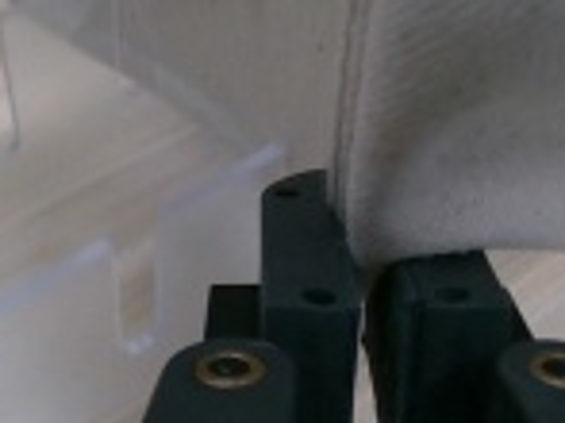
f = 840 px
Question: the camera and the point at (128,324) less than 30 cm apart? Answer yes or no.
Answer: yes

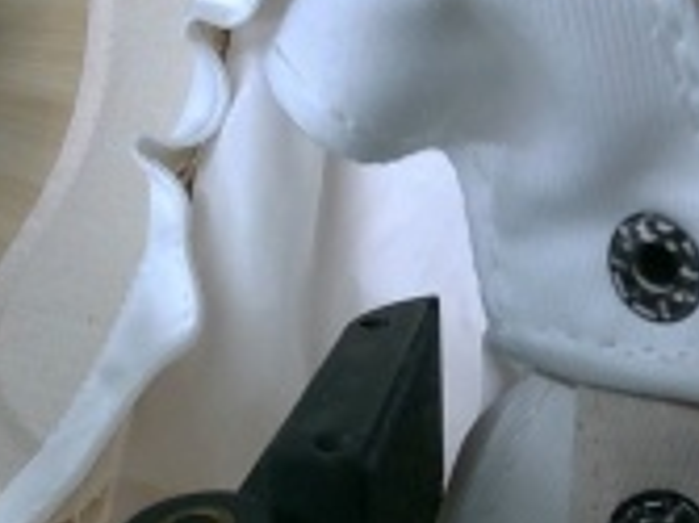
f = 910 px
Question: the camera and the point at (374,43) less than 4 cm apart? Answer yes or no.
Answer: no

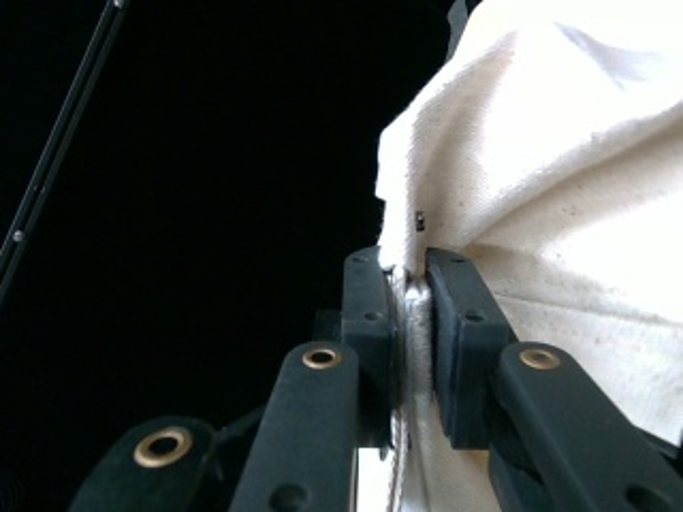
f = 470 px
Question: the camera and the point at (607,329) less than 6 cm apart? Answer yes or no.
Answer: no

